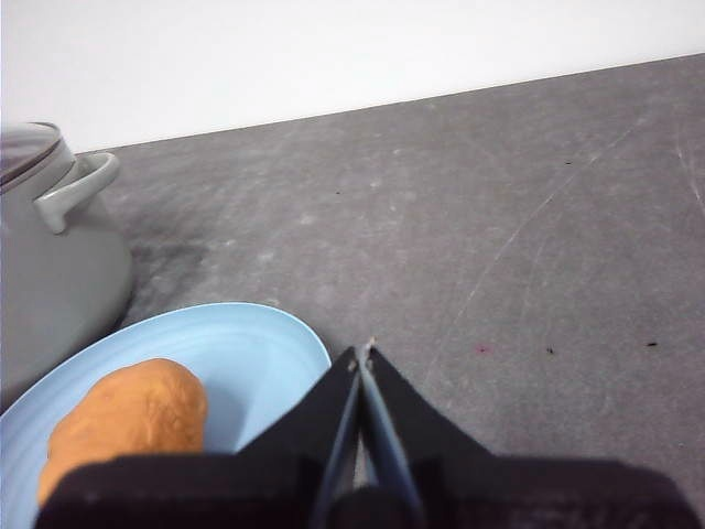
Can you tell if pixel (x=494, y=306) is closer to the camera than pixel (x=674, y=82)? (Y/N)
Y
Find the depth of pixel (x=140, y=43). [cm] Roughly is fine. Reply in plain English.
Depth: 73 cm.
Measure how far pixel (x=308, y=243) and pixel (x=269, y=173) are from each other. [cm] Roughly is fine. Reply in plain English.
approx 19 cm
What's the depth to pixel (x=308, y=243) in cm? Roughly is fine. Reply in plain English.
Its depth is about 44 cm.
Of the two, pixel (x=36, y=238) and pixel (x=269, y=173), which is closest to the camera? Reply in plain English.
I'd say pixel (x=36, y=238).
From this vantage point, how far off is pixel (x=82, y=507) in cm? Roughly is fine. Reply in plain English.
Roughly 5 cm.
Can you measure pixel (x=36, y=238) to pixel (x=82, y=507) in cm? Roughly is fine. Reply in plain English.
Looks like 31 cm.
